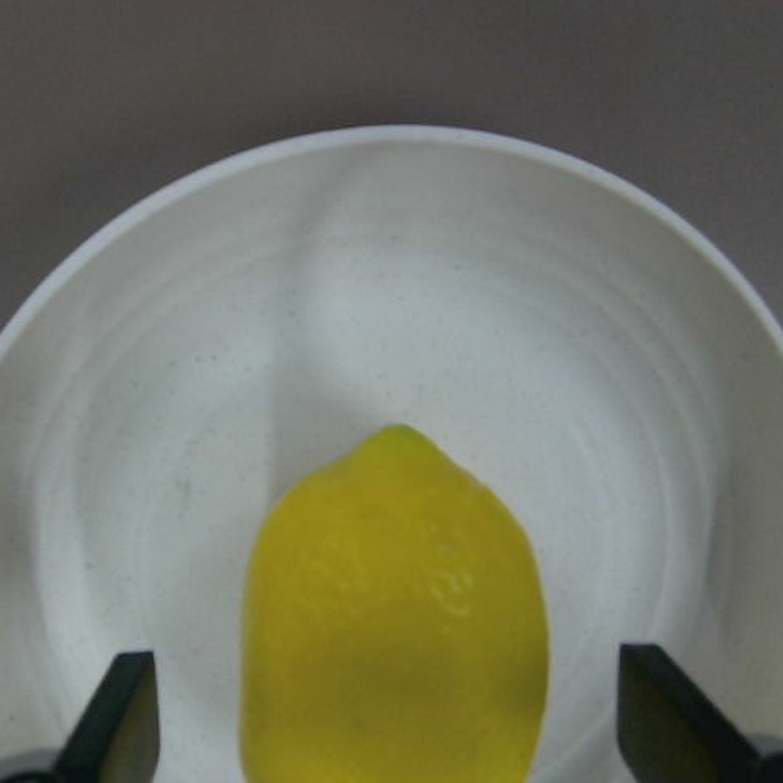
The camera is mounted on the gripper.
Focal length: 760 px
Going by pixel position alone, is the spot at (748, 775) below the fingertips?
Yes.
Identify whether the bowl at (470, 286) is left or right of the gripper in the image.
Going by the photo, right.
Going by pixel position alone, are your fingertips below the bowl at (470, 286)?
Yes.
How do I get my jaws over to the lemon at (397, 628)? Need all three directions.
You'd move 0 millimetres to the right, 21 millimetres up and 29 millimetres back.
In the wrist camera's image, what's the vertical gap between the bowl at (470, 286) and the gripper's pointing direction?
I'd say 80 millimetres up.
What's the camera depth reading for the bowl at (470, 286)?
That's 171 millimetres.
